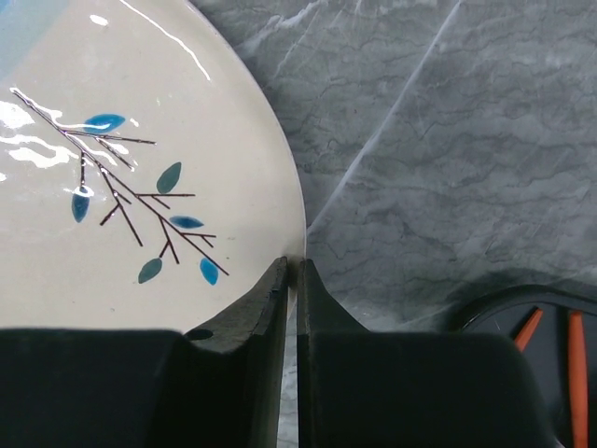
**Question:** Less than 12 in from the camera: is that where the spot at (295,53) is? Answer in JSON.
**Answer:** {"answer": true}

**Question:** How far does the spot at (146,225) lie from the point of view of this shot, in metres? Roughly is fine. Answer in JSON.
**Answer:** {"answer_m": 0.15}

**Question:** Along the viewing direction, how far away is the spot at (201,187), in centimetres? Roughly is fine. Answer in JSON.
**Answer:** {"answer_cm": 14}

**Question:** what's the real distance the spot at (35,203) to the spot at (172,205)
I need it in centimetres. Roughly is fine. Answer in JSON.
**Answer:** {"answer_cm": 5}

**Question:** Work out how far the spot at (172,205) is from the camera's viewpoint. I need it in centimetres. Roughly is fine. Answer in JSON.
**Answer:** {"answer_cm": 14}

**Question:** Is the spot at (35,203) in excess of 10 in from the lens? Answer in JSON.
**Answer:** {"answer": false}

